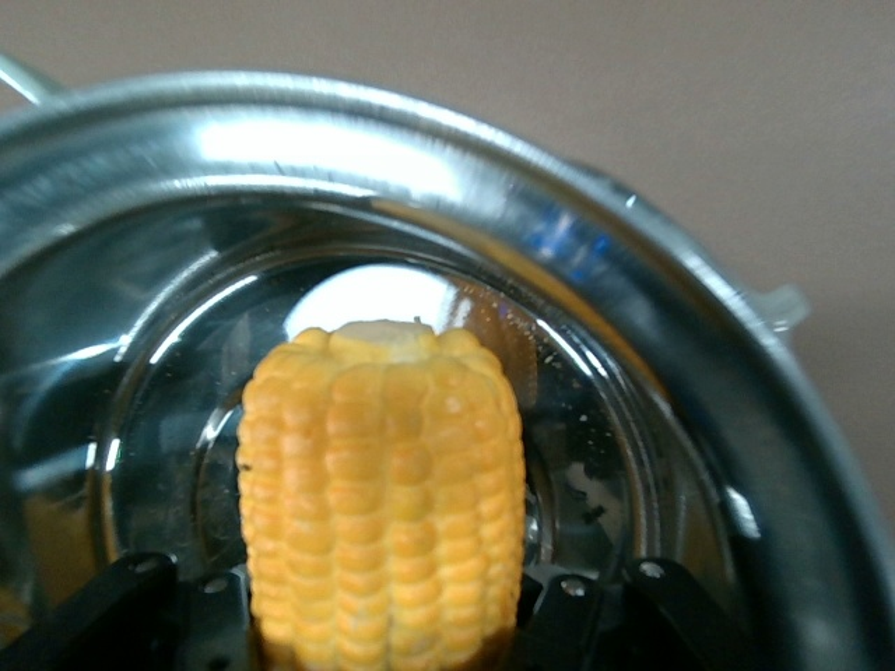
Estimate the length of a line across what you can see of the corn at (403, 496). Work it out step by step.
True span ≈ 5.0 cm
Edges: (241, 496), (523, 496)
Span in pixels = 523 − 241 = 282 px
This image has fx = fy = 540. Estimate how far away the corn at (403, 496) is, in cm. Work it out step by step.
Depth = focal length × true span / span in pixels = 540 × 5.0 / 282 = 9.6 cm
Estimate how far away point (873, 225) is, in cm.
20.2
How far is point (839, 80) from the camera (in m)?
0.20
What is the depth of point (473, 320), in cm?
14.7
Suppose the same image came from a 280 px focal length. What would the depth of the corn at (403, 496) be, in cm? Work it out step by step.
Depth = focal length × true span / span in pixels = 280 × 5.0 / 282 = 5.0 cm
